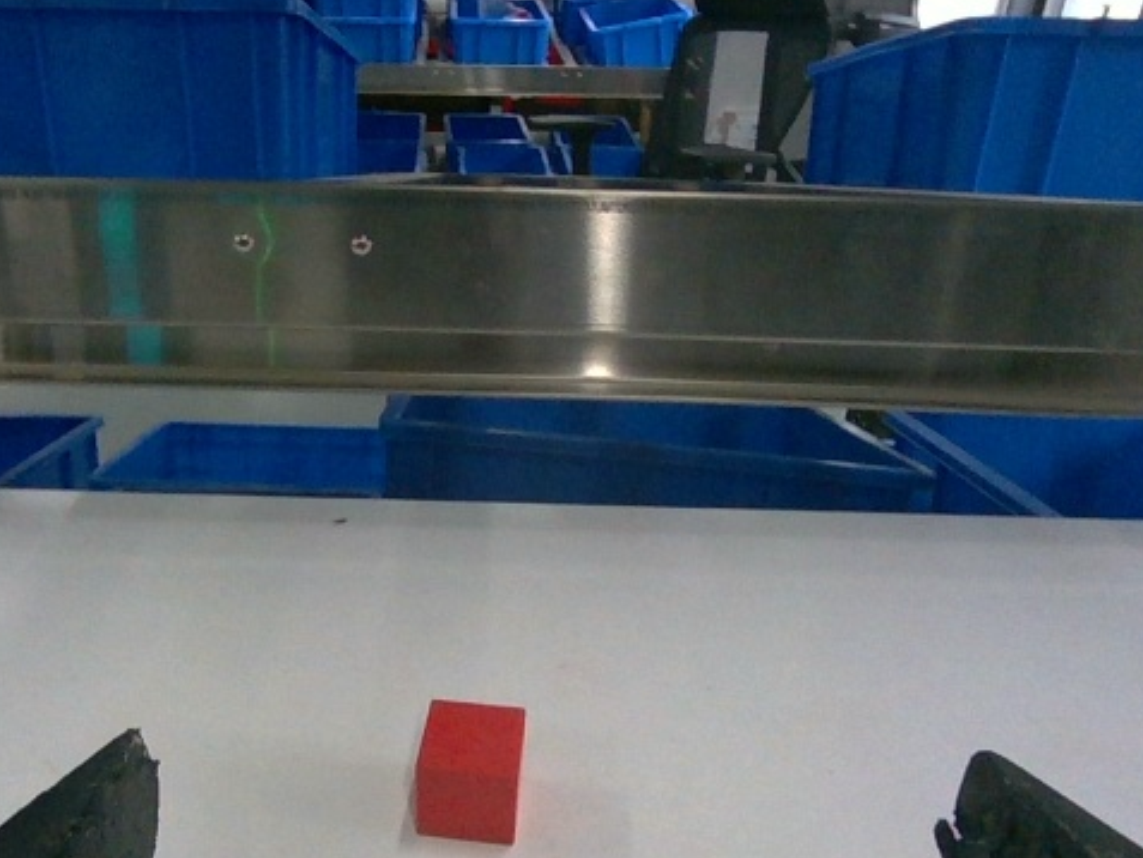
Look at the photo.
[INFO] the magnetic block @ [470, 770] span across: 3.7 centimeters
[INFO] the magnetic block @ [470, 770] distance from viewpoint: 32.4 centimeters
